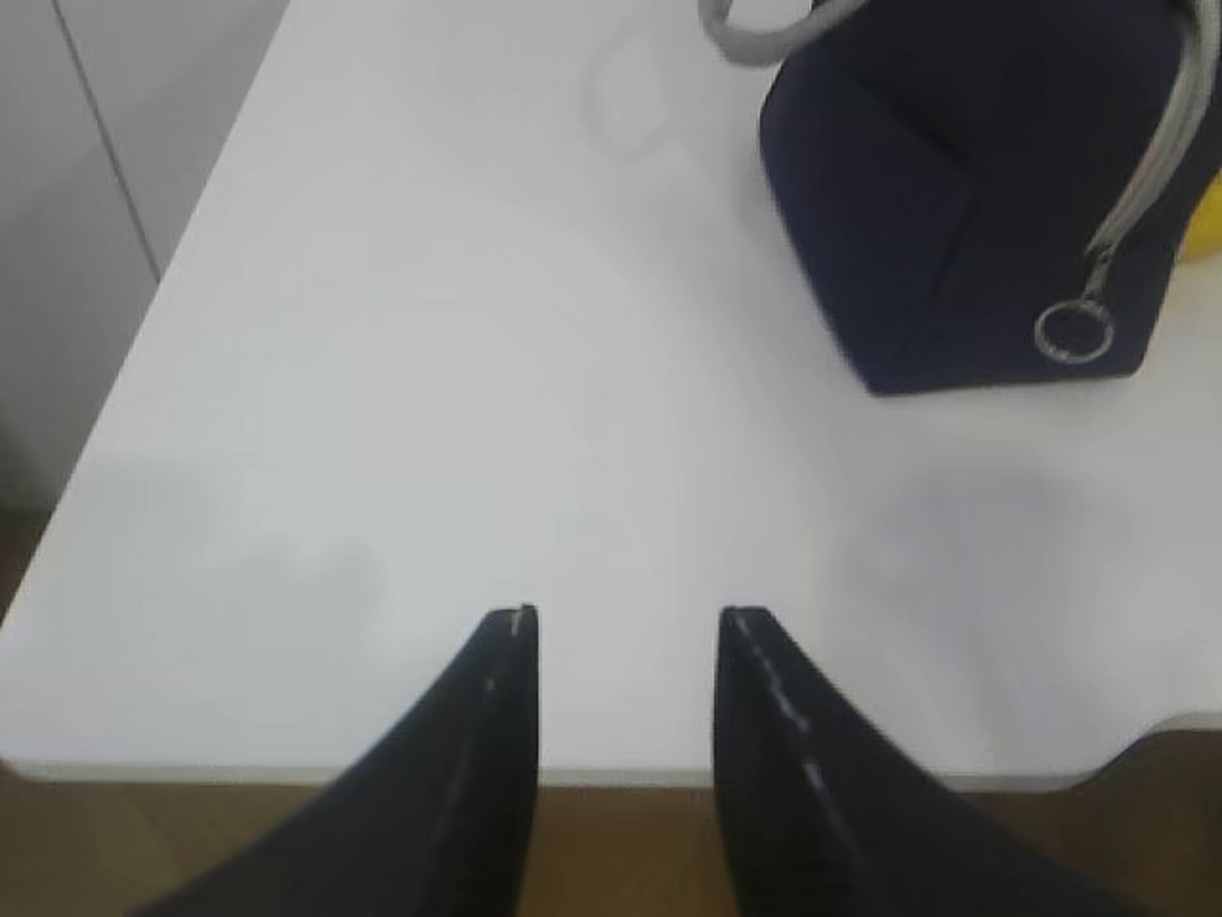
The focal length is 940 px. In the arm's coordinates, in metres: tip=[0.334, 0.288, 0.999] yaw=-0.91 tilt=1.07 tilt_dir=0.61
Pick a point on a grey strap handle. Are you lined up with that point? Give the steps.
Grey strap handle: pixel (745, 46)
Going straight down, the gripper lands: below the picture
Offset right in the picture ≈ 0.062 m
Offset up in the picture ≈ 0.348 m
Picture right, in the arm's axes = (cos(yaw), sin(yaw)) = (cos(-0.91), sin(-0.91)) = (0.614, -0.790)
Picture up, in the arm's axes = (-sin(yaw), cos(yaw)) = (0.790, 0.614)
Move = offset right · picture right + offset up · picture up = 0.062 · (0.614, -0.790) + 0.348 · (0.790, 0.614) = (0.313, 0.165) m
Goal = tip + move = (0.334, 0.288) + (0.313, 0.165) = (0.647, 0.453) m
Length of the move = √(0.313² + 0.165²) = 0.354 m
Lined up (within 0.02 m)? 0.354 ≥ 0.02, so no
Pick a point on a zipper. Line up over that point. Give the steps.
Zipper: pixel (1169, 134)
Going straight down, the gripper lands: below the picture
Offset right in the picture ≈ 0.210 m
Offset up in the picture ≈ 0.261 m
Picture right, in the arm's axes = (cos(yaw), sin(yaw)) = (cos(-0.91), sin(-0.91)) = (0.614, -0.790)
Picture up, in the arm's axes = (-sin(yaw), cos(yaw)) = (0.790, 0.614)
Move = offset right · picture right + offset up · picture up = 0.210 · (0.614, -0.790) + 0.261 · (0.790, 0.614) = (0.335, -0.006) m
Goal = tip + move = (0.334, 0.288) + (0.335, -0.006) = (0.669, 0.282) m
Length of the move = √(0.335² + (-0.006)²) = 0.335 m
Lined up before moving (within 0.02 m)? 0.335 ≥ 0.02, so no
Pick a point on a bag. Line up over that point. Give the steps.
Bag: pixel (990, 170)
Going straight down, the gripper lands: below the picture
Offset right in the picture ≈ 0.151 m
Offset up in the picture ≈ 0.263 m
Picture right, in the arm's axes = (cos(yaw), sin(yaw)) = (cos(-0.91), sin(-0.91)) = (0.614, -0.790)
Picture up, in the arm's axes = (-sin(yaw), cos(yaw)) = (0.790, 0.614)
Move = offset right · picture right + offset up · picture up = 0.151 · (0.614, -0.790) + 0.263 · (0.790, 0.614) = (0.300, 0.042) m
Goal = tip + move = (0.334, 0.288) + (0.300, 0.042) = (0.634, 0.330) m
Length of the move = √(0.300² + 0.042²) = 0.303 m
Lined up before moving (within 0.02 m)? 0.303 ≥ 0.02, so no
